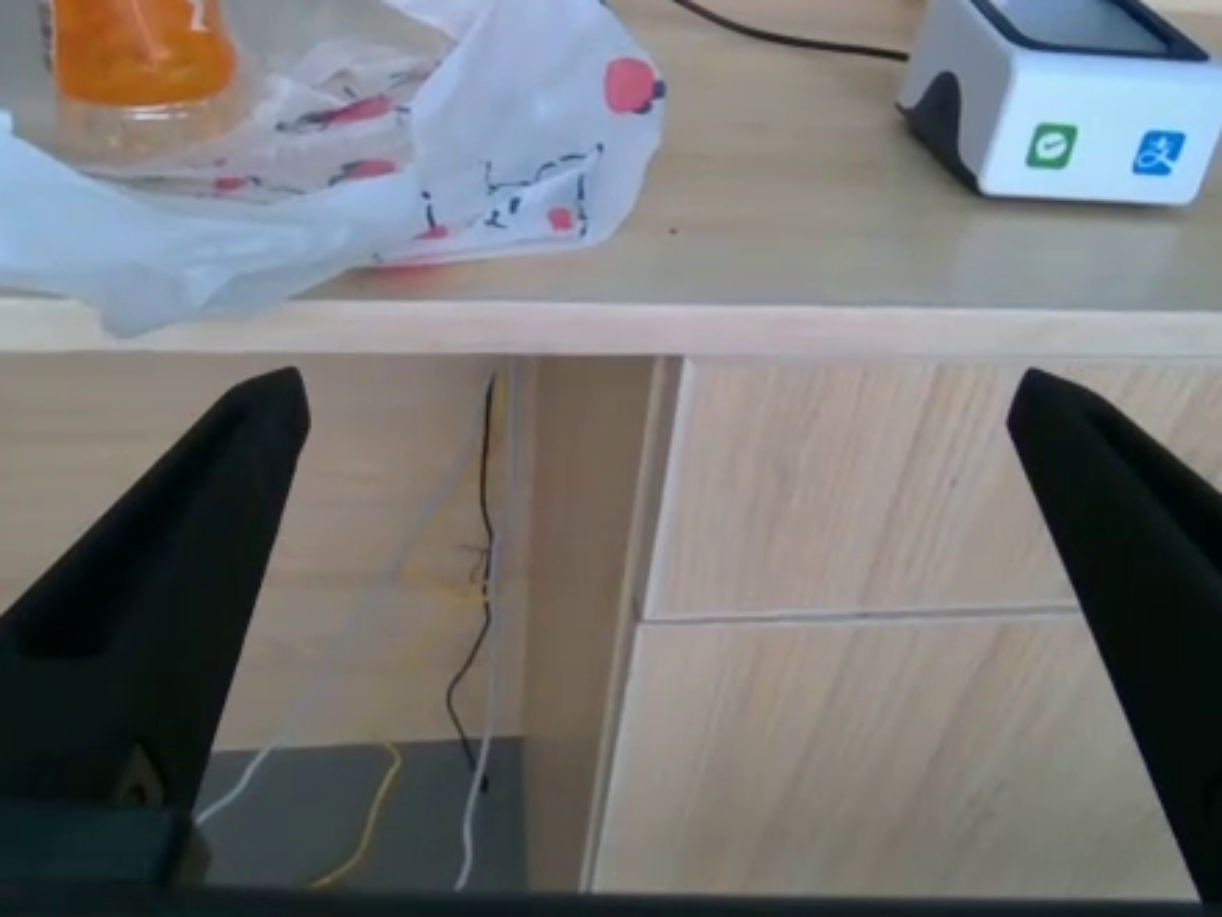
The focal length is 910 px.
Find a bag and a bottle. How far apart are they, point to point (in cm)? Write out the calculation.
Bag: pixel (448, 140), depth ~ 27.6 cm
Bottle: pixel (140, 45), depth ~ 32.8 cm
Gap across the image ~ 13.1 cm
Depth gap = 32.8 - 27.6 = 5.2 cm
Straight-line distance = sqrt(gap across the image**2 + depth gap**2) = sqrt(13.1**2 + 5.2**2) = 14.1 cm
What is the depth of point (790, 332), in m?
0.29
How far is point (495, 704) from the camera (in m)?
1.09
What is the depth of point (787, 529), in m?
0.36
